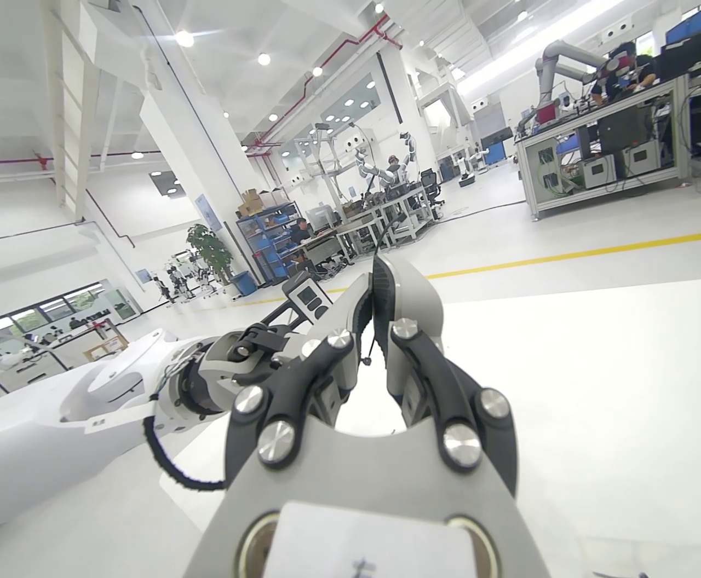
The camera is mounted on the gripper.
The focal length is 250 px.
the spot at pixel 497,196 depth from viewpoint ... 444 centimetres
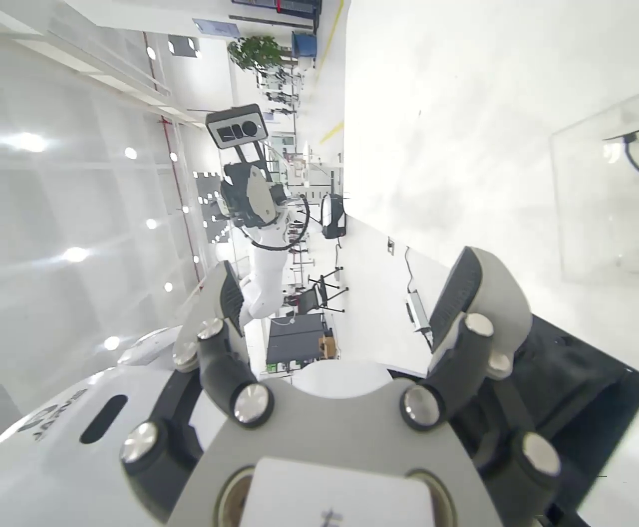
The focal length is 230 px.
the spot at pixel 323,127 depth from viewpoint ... 413 centimetres
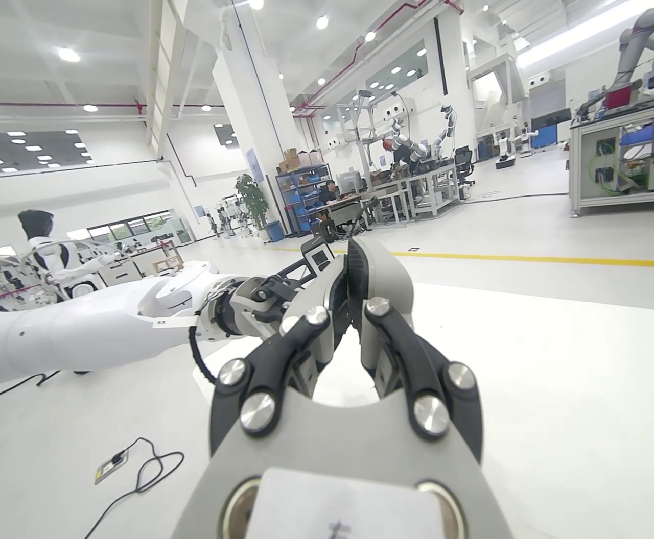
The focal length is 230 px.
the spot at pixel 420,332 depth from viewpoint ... 52 centimetres
